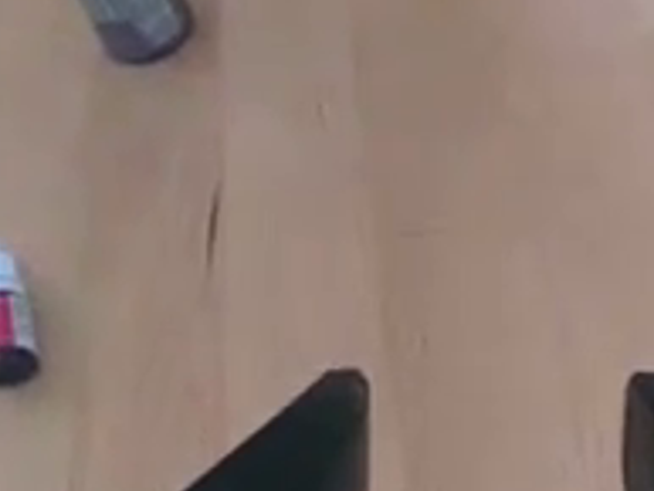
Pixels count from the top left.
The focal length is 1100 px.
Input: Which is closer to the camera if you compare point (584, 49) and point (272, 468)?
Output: point (272, 468)
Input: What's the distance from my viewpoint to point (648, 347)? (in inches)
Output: 11.5 inches
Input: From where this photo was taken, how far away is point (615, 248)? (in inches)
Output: 12.3 inches
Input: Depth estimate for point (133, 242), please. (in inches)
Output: 14.1 inches
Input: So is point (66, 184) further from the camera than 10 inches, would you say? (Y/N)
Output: Y
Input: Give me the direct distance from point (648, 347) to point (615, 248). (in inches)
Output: 1.3 inches
